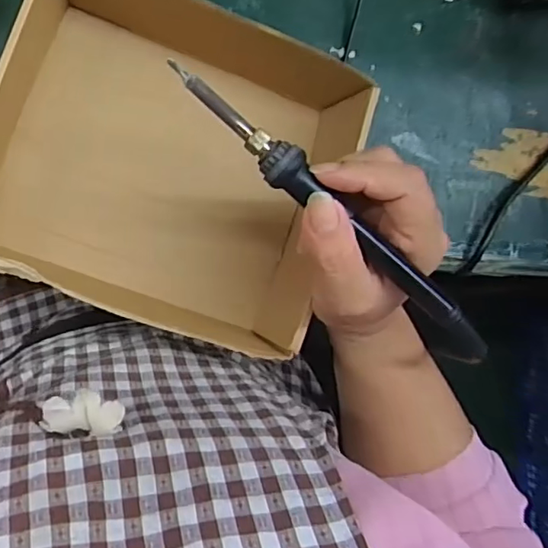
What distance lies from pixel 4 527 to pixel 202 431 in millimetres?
99

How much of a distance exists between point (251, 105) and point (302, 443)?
0.233 meters

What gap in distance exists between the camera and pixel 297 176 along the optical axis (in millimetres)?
270

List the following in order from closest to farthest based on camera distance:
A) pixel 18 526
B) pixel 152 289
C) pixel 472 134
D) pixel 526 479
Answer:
pixel 18 526
pixel 152 289
pixel 472 134
pixel 526 479

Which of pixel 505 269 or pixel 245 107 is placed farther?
pixel 505 269

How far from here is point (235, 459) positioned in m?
0.268

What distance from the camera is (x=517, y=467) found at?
1.288m

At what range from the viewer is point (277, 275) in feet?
1.284

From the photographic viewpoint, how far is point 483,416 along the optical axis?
128.5 cm

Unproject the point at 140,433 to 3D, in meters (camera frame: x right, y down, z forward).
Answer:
(-0.066, 0.077, 0.271)

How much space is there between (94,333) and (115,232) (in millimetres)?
81

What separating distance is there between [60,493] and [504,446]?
1.223 metres

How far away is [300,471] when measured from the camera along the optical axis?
0.271m

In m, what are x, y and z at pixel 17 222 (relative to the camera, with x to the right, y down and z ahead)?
(-0.167, -0.034, 0.338)

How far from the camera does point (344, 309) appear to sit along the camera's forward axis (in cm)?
28.8

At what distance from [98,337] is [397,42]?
306 millimetres

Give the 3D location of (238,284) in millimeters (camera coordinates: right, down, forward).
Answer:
(-27, 6, 394)

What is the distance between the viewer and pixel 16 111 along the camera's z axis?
0.334 meters

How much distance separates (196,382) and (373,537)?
0.424 ft

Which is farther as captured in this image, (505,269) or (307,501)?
(505,269)

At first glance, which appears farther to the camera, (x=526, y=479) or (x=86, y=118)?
(x=526, y=479)

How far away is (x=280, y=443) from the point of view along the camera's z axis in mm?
284

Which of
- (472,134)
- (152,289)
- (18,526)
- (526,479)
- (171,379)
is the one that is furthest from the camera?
(526,479)
